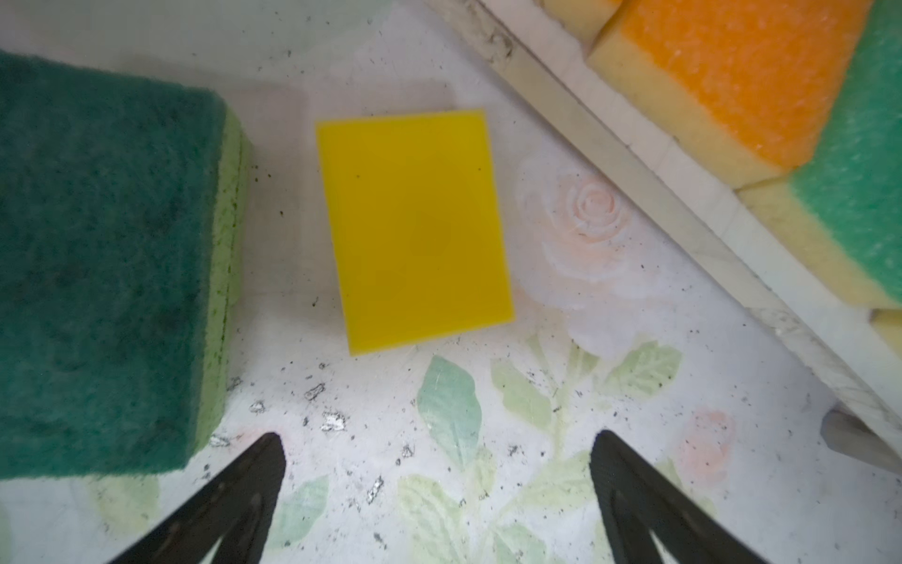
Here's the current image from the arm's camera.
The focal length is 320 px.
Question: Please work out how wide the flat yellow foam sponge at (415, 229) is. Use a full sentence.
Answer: For the flat yellow foam sponge at (415, 229), the width is 68 millimetres.

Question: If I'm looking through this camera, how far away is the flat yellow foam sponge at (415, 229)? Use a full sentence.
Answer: The distance from the camera to the flat yellow foam sponge at (415, 229) is 126 millimetres.

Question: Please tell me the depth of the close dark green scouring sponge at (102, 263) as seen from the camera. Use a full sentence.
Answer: The camera depth at the close dark green scouring sponge at (102, 263) is 95 millimetres.

